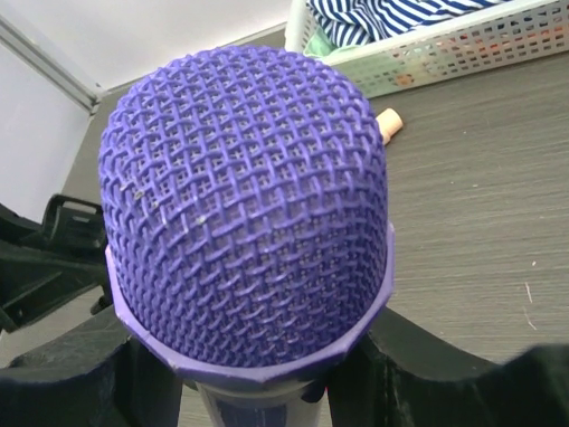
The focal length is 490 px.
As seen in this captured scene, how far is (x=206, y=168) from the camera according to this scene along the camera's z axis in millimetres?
68

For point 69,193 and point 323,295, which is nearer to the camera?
point 323,295

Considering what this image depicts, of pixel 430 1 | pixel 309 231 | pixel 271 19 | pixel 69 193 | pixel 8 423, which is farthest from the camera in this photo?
pixel 69 193

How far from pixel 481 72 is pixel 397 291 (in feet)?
0.813

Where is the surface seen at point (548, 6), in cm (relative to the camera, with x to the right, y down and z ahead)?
(21.4, -16.8, 39.9)

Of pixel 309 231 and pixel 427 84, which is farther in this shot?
pixel 427 84

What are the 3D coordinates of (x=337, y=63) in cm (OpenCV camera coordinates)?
(5.1, -14.7, 47.4)

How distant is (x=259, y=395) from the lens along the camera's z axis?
0.290 ft

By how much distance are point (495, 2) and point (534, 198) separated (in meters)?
0.168

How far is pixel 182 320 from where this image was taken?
74 millimetres

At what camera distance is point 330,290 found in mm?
75

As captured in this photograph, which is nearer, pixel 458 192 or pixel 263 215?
pixel 263 215

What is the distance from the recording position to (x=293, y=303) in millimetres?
74

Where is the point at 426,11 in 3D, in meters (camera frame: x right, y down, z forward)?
(0.141, -0.201, 0.487)

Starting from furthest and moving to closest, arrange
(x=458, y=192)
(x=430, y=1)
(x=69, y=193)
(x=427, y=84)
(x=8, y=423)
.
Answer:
(x=69, y=193), (x=427, y=84), (x=430, y=1), (x=458, y=192), (x=8, y=423)

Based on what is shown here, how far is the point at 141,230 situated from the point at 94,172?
801 mm

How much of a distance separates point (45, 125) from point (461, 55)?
0.765 meters

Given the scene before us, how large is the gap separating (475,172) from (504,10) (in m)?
0.140

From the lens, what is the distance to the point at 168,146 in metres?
0.069

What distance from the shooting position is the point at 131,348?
8.4 cm

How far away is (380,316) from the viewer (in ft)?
0.328

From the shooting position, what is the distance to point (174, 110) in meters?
0.072

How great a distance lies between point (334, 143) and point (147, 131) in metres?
0.028
